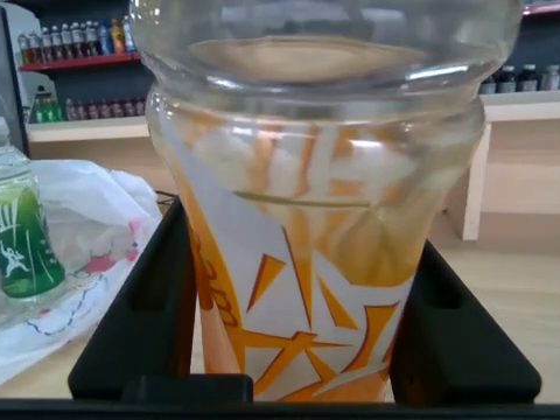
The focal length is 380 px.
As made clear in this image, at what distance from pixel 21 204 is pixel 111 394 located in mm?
437

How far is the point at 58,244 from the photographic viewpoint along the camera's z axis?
0.506 metres

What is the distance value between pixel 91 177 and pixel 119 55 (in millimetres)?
1936

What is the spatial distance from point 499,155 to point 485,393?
22.83 inches

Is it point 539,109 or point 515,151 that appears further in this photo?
point 515,151

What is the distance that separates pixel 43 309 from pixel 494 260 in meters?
0.544

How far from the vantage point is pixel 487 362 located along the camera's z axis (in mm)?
71

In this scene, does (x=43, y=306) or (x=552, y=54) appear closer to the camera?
(x=43, y=306)

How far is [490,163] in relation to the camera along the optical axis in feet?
1.876

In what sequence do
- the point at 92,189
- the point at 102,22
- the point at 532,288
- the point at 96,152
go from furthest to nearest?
the point at 102,22 → the point at 96,152 → the point at 92,189 → the point at 532,288

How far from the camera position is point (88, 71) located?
2.218 m

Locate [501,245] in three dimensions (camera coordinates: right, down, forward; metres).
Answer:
(0.289, 0.047, 0.520)

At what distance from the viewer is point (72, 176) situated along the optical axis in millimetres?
511

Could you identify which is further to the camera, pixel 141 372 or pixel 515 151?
pixel 515 151

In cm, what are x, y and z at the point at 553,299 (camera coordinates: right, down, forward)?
(28.1, 9.2, 41.1)

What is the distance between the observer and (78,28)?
213.1 centimetres

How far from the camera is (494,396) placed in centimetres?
6.7

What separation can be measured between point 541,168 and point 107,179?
61.1 cm

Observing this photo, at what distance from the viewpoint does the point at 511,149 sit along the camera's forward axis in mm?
559

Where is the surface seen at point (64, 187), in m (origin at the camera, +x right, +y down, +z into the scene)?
(-0.297, -0.031, 0.509)

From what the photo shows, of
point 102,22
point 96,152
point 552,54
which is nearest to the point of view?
point 96,152

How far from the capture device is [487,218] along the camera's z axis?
59.3 cm

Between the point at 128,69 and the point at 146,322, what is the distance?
240.9 cm
